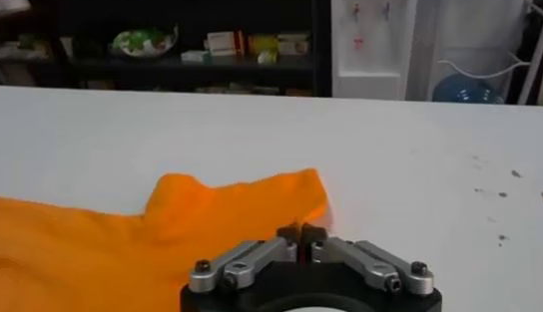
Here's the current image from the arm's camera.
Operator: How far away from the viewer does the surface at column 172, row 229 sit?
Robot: 9.7 in
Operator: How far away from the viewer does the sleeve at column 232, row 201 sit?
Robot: 10.5 in
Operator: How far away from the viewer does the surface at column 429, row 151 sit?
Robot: 11.5 in
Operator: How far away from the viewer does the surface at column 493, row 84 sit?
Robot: 52.2 in
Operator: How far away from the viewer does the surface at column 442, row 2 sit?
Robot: 54.7 in
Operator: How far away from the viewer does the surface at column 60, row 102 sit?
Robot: 19.6 in
